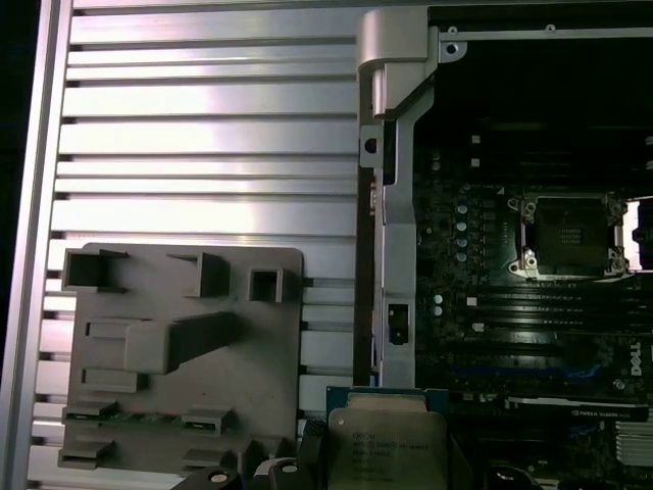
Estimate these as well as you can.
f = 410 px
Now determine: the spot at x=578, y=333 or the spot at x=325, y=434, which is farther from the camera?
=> The spot at x=578, y=333.
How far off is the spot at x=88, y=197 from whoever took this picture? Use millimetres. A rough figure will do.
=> 377 millimetres.
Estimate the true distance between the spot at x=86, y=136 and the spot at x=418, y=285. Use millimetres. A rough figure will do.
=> 337 millimetres.
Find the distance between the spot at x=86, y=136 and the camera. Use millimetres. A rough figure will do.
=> 381 millimetres.
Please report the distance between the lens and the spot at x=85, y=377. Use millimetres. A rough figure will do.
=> 355 millimetres.
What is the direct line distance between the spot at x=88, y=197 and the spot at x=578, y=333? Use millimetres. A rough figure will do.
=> 444 millimetres.
